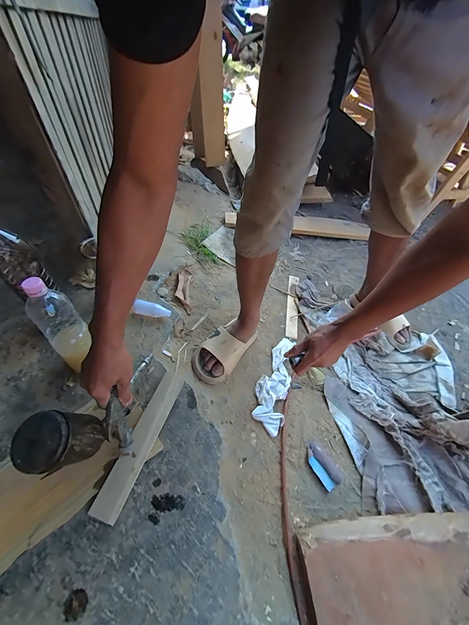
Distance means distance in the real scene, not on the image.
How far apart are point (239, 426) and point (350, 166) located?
139.0cm

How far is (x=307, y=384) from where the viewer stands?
0.766 m

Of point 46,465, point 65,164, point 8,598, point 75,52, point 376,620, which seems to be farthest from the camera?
point 75,52

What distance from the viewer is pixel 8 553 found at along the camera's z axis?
0.411 metres

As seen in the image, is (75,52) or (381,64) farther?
(75,52)

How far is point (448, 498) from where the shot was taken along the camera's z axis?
606 millimetres

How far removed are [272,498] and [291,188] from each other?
2.058ft

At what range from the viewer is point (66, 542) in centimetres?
43.1

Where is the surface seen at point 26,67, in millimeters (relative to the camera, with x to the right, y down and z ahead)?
(-369, -434, 460)

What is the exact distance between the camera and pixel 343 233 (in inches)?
50.31

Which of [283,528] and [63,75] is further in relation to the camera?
[63,75]

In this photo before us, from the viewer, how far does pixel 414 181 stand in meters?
0.533

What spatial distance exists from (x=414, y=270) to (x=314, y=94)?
0.309 metres

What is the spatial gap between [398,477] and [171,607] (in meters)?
0.534

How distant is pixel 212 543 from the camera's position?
0.457 metres

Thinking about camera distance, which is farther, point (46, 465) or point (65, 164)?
point (65, 164)

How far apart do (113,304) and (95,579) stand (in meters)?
0.435

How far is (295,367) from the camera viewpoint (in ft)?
1.807

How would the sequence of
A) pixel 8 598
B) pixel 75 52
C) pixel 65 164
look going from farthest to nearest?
pixel 75 52, pixel 65 164, pixel 8 598

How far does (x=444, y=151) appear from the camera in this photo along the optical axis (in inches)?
19.87

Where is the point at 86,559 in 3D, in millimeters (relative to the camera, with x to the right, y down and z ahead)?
(-241, 401, 421)

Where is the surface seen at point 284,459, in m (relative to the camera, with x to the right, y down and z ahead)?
(0.119, 0.350, 0.618)

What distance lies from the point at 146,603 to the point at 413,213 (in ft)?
2.943
